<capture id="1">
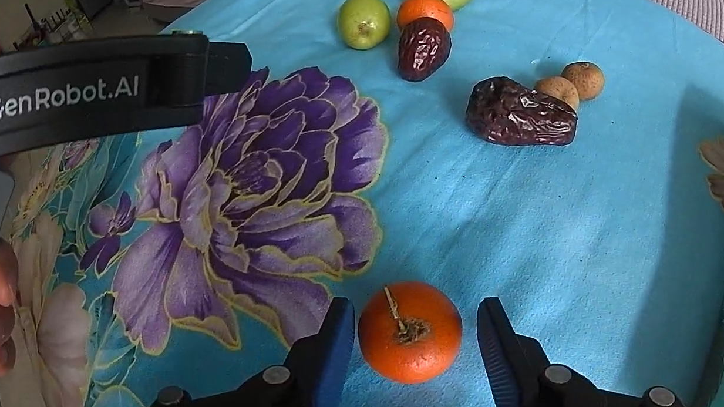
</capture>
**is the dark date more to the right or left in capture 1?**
right

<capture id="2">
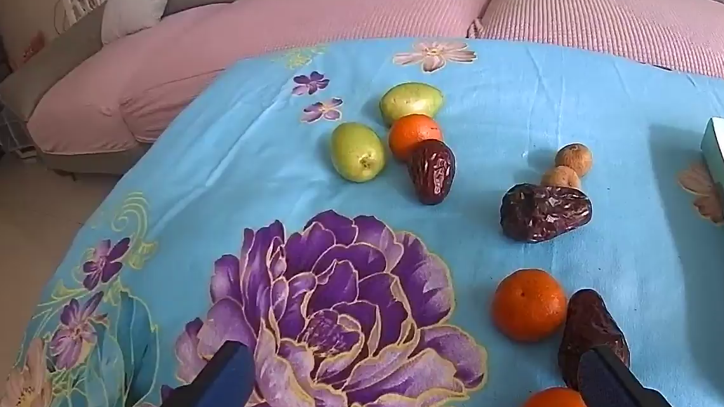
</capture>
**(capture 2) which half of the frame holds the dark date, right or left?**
right

